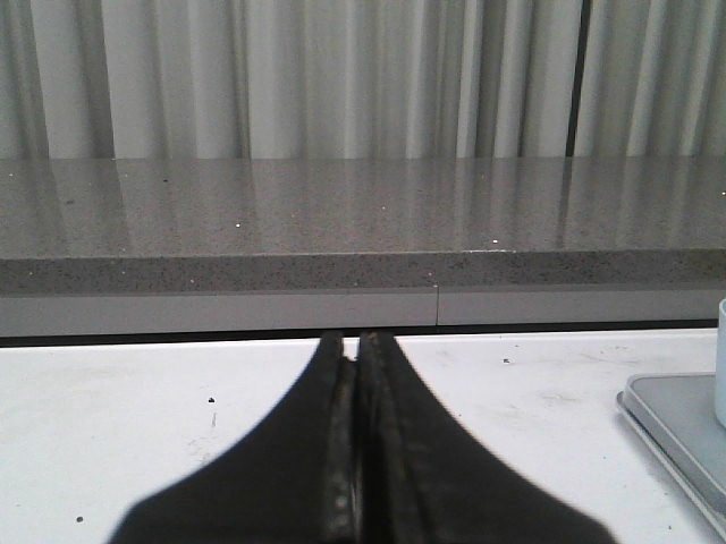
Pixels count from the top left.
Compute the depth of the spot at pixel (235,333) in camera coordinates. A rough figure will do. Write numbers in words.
sixty centimetres
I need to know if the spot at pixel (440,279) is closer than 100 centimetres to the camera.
yes
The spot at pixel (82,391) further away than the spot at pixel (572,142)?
no
